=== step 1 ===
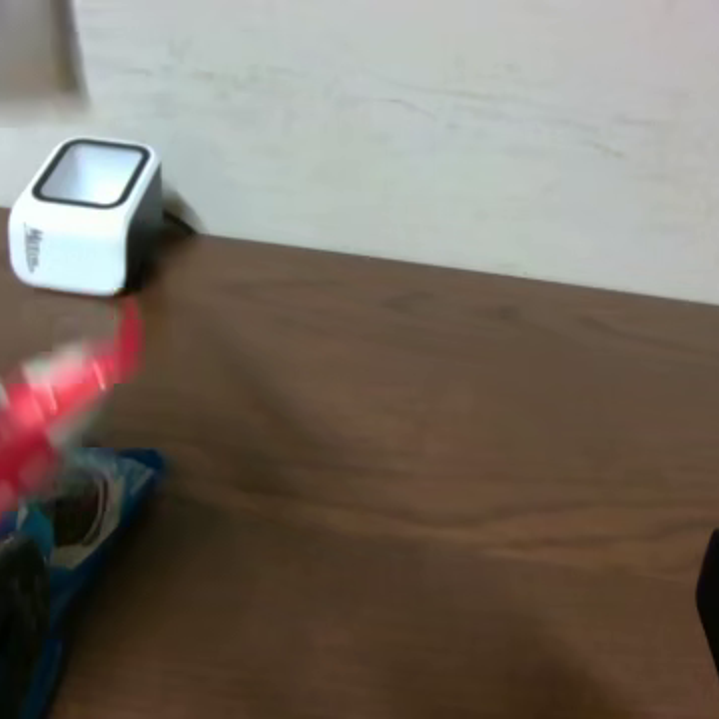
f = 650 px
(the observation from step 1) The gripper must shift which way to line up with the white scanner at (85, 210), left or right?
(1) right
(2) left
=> 2
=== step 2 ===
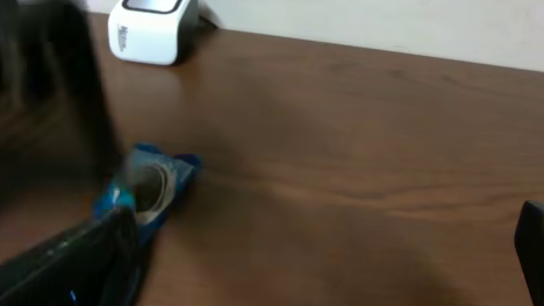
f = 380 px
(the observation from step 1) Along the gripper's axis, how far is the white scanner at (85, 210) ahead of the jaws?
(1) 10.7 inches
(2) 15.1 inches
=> 2
